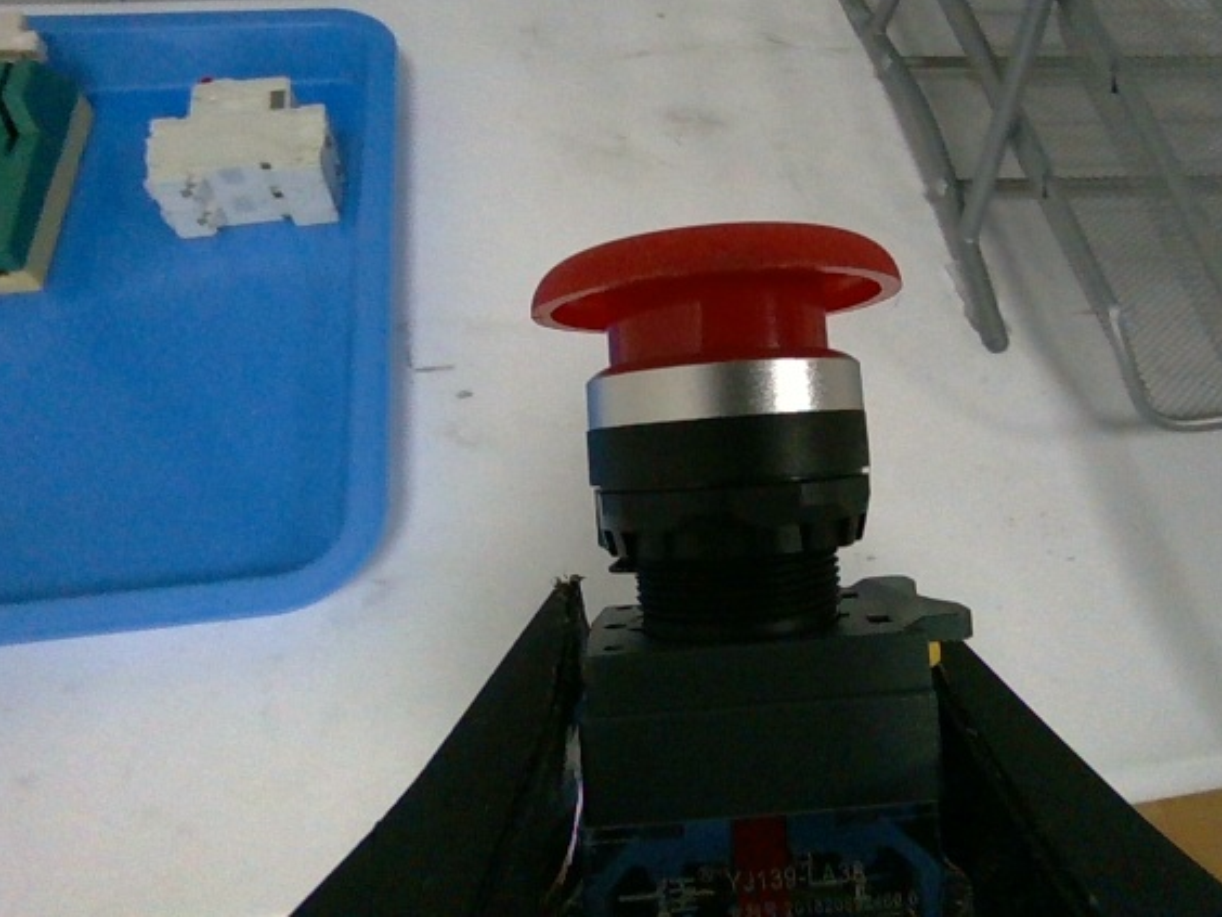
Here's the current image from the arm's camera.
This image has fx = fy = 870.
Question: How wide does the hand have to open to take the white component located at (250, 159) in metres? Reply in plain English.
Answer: Somewhere near 0.080 metres.

